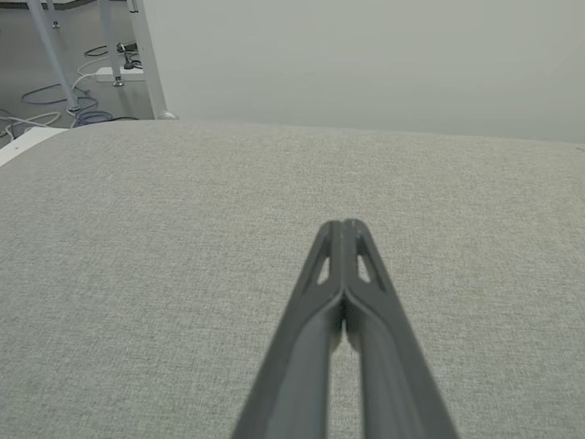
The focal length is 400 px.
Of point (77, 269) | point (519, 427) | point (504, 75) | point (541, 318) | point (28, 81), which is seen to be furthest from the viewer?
point (28, 81)

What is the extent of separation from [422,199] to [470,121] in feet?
1.35

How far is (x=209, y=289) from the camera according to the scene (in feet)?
0.86

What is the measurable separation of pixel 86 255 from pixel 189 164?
0.13m

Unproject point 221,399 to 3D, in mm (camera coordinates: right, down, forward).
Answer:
(-36, 93, 209)

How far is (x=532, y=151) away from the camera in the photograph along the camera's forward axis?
411 millimetres

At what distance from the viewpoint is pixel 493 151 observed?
1.341 ft

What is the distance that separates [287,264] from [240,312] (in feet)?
0.16

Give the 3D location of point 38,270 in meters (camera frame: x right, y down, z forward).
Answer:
(-0.175, 0.035, 0.285)

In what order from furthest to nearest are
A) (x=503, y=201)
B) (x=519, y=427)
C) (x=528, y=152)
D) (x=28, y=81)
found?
(x=28, y=81)
(x=528, y=152)
(x=503, y=201)
(x=519, y=427)

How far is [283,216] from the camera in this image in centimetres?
31.6

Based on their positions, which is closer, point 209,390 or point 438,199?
point 209,390

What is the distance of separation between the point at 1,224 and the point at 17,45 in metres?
2.32

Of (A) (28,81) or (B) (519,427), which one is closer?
(B) (519,427)

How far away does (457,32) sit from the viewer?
1.871 ft

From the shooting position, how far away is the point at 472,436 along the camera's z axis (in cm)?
18.6

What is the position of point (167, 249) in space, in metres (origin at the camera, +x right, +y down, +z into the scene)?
(-0.090, 0.021, 0.294)

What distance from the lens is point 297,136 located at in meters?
0.44

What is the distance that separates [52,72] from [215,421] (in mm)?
1984

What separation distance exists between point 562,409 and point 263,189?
260mm

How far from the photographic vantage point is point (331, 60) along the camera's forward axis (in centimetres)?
64.4

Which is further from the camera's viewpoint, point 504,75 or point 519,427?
point 504,75

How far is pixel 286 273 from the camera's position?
0.27 m
